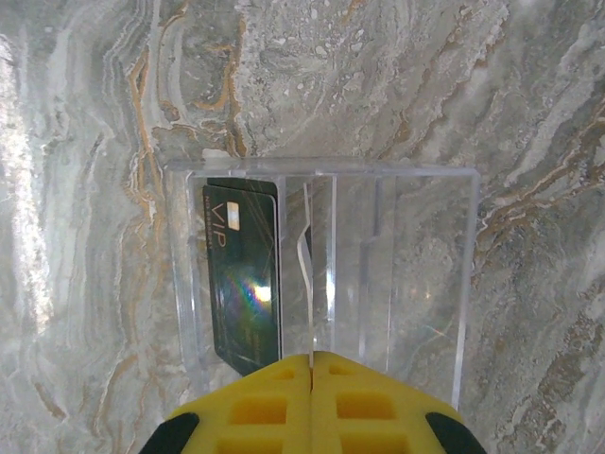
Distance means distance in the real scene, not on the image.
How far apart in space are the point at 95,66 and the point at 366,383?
6.56 inches

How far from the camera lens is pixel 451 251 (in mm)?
200

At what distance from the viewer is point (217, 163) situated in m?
0.173

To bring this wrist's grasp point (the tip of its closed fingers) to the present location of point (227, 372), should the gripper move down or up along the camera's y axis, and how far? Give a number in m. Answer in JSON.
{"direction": "down", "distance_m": 0.042}

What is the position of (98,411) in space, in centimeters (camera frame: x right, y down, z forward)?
(-10.8, 9.7, 19.3)

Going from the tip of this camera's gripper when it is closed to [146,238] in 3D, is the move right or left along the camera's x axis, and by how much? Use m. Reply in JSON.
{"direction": "left", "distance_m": 0.077}

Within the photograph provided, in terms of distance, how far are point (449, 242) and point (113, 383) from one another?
0.192m

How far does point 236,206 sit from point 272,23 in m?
0.085

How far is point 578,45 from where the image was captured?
18.4cm

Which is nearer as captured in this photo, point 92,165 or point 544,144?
point 92,165

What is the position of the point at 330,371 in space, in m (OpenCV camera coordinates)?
(0.006, 0.031, 0.079)

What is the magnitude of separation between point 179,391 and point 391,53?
0.203 metres

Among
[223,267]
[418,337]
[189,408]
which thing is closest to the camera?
[189,408]

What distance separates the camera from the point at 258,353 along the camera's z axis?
0.506 ft

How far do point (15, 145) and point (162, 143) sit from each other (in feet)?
0.204

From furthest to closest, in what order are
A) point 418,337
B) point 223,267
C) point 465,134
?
point 418,337 → point 465,134 → point 223,267

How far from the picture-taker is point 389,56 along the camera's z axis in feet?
0.568

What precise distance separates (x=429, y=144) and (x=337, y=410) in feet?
0.490

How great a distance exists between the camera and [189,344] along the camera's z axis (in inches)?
7.53

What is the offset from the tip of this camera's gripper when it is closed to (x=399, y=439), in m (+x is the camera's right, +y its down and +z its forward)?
(0.014, -0.002, -0.035)

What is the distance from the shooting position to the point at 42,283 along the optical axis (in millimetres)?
175

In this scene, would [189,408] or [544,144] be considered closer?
[189,408]

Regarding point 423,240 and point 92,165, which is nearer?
point 92,165

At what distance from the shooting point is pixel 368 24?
16.9 cm

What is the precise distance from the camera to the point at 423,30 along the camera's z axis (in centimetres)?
17.3

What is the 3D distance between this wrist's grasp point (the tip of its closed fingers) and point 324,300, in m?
0.103

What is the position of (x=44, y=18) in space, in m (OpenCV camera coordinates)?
(-0.107, -0.086, 0.151)
